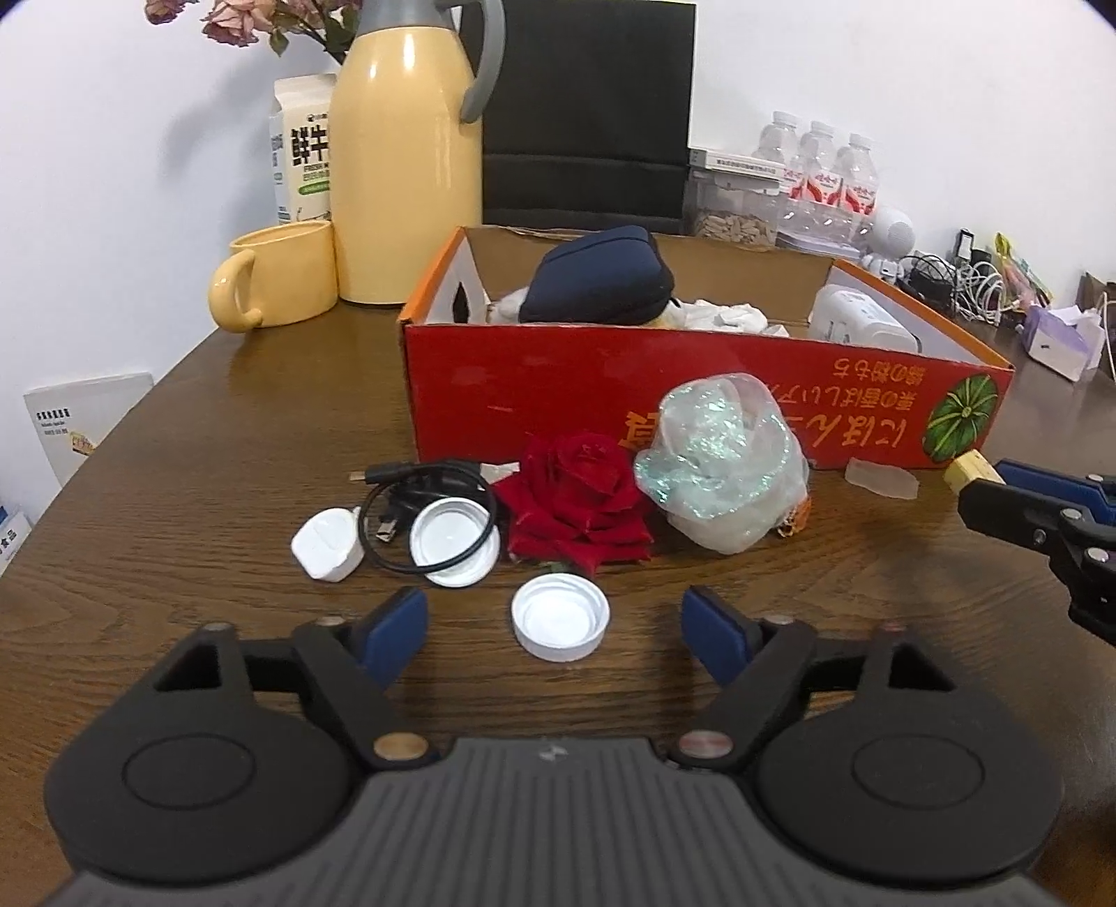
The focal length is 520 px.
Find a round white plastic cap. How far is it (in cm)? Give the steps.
Location: (559, 617)
Endpoints: (511, 622), (610, 612)
Apparent size = sqrt((610 - 511)^2 + (622 - 612)^2) = 100 px
True size ≈ 3.1 cm
Distance = focal length * true size / apparent size = 520 * 3.1 / 100 = 16.1 cm
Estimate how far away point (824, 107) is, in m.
0.54
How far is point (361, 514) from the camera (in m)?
0.18
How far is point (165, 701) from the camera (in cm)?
5.6
